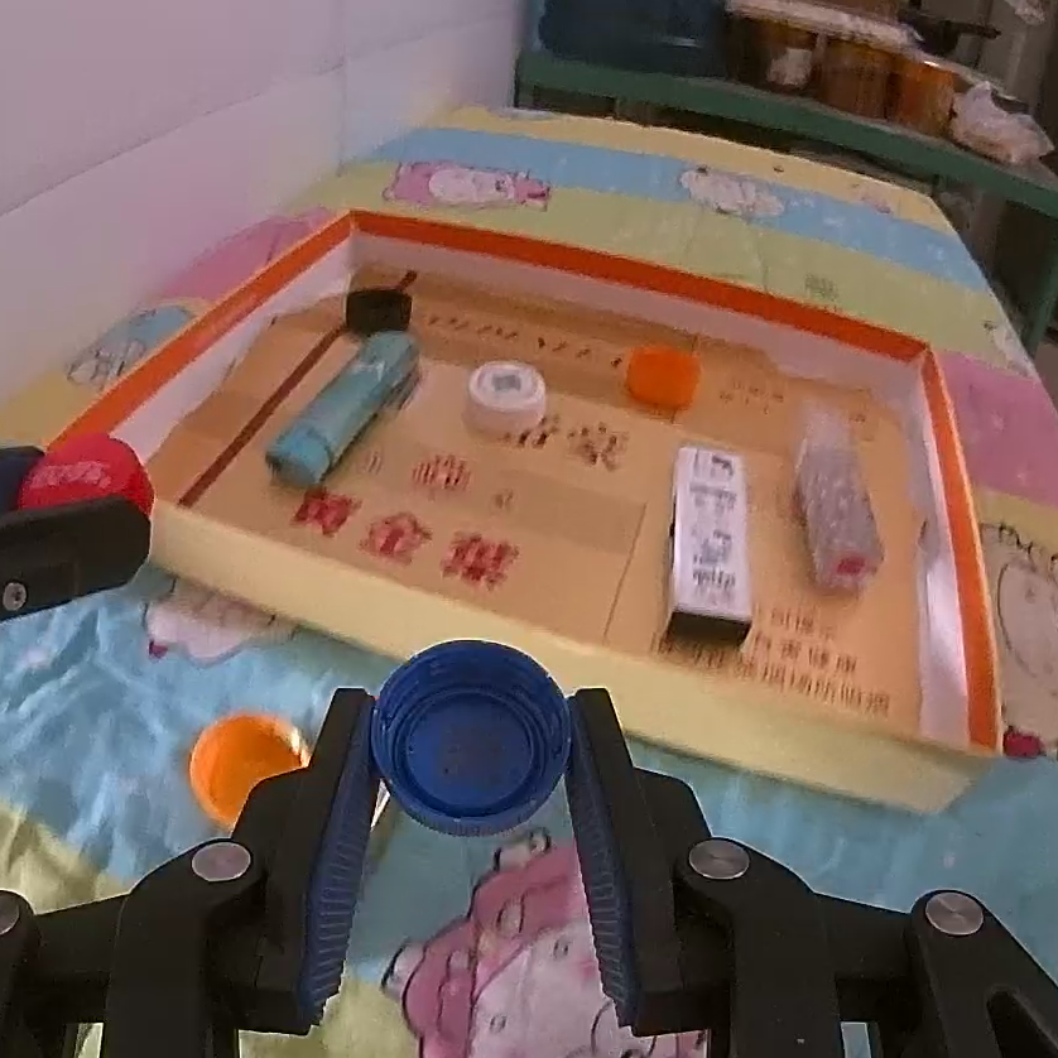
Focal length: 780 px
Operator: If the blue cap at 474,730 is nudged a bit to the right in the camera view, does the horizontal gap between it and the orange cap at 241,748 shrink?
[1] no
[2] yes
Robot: [1] no
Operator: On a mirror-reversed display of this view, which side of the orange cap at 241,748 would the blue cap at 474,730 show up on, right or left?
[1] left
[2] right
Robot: [1] left
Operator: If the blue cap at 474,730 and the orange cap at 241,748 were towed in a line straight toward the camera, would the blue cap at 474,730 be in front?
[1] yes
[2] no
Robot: [1] yes
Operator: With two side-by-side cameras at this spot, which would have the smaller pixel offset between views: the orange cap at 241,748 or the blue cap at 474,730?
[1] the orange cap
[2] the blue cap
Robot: [1] the orange cap
